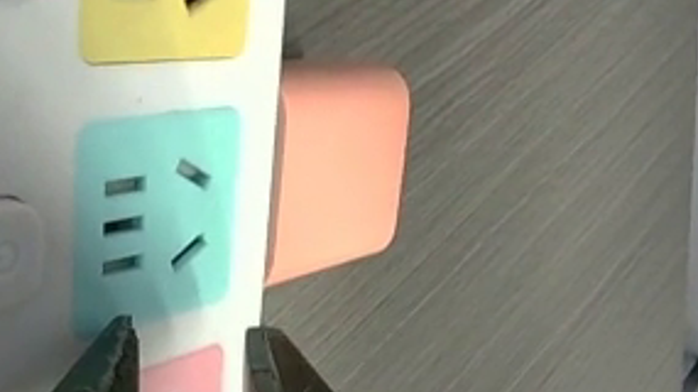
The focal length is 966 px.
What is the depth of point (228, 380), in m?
0.173
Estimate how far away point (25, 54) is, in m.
0.127
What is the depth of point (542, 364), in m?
0.351
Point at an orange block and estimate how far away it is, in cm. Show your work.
Location: (337, 172)
Opposite edges: (332, 267), (349, 65)
Size in the image = √((349 - 332)² + (267 - 65)²) = 203 px
Actual size ≈ 4.0 cm
Distance from the camera = focal length × actual size / size in the image = 966 × 4.0 / 203 = 19.0 cm
